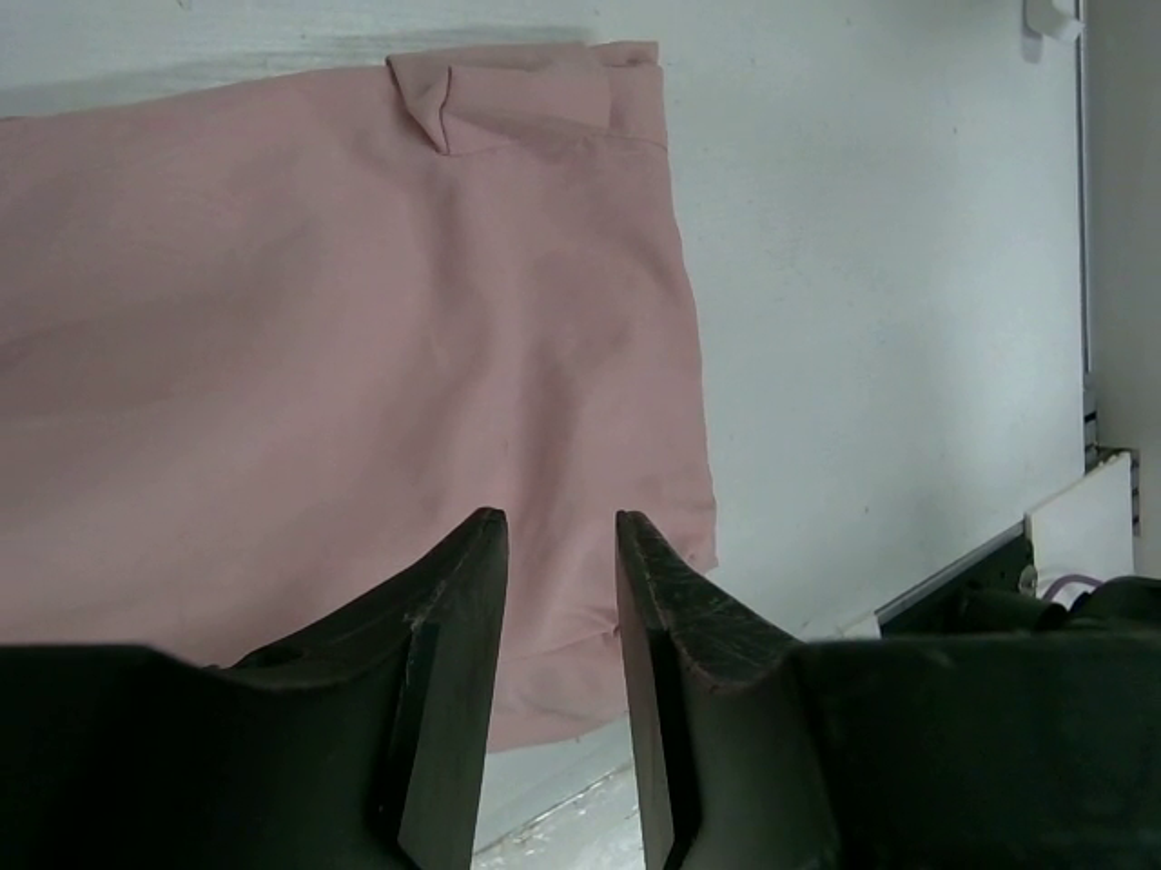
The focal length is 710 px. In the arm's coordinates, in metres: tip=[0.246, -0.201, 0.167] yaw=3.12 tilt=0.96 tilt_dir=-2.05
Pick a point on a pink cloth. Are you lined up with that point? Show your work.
Pink cloth: pixel (332, 312)
Spot straight below the gripper: (383, 473)
Error right in the image ~ -0.016 m
Error up in the image ~ 0.057 m
Image right, in the arm's axes = (cos(yaw), sin(yaw)) = (cos(3.12), sin(3.12)) = (-1.000, 0.022)
Image up, in the arm's axes = (-sin(yaw), cos(yaw)) = (-0.022, -1.000)
Move = error right * image right + error up * image up = -0.016 * (-1.000, 0.022) + 0.057 * (-0.022, -1.000) = (0.015, -0.057) m
New position = tip + move = (0.246, -0.201) + (0.015, -0.057) = (0.261, -0.258) m
Length of the move = sqrt(0.015**2 + (-0.057)**2) = 0.059 m
Lined up (within 0.02 m)? 0.059 >= 0.02, so no
